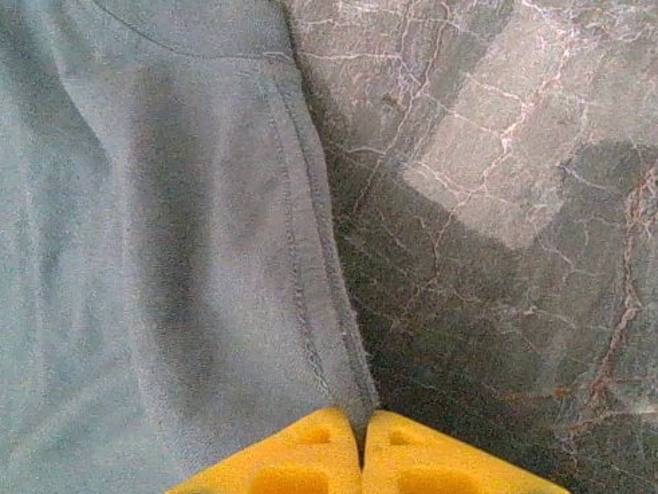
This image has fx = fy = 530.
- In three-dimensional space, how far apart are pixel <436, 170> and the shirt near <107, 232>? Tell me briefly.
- 14cm or so.
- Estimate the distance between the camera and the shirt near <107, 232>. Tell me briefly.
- Roughly 23cm.
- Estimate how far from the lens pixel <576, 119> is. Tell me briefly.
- Approximately 14cm.
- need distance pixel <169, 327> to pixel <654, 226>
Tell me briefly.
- Best guess: 15cm.
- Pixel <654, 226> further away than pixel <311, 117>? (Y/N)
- N
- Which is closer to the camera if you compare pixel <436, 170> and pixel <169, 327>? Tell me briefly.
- Looks like pixel <436, 170>.
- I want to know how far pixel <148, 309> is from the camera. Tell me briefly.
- About 19cm from the camera.
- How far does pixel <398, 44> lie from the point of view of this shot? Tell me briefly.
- Depth: 16cm.
